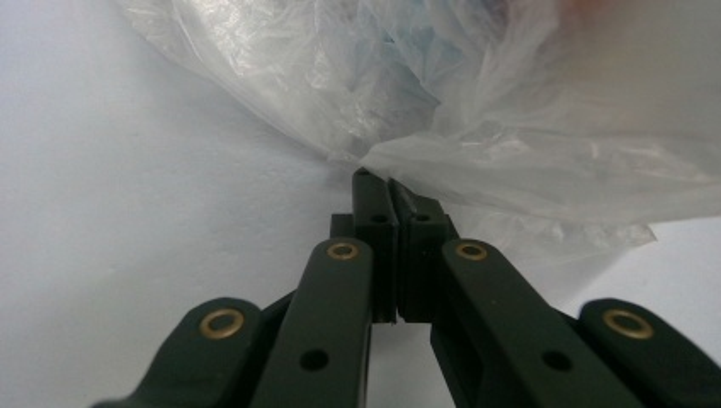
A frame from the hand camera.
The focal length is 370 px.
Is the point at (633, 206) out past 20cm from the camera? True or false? False.
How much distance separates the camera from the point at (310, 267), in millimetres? 71mm.
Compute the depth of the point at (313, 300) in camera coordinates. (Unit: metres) 0.06m.
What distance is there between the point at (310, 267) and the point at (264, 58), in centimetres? 8cm.
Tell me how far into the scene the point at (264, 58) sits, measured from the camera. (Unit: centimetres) 12cm.
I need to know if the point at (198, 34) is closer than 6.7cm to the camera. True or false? False.
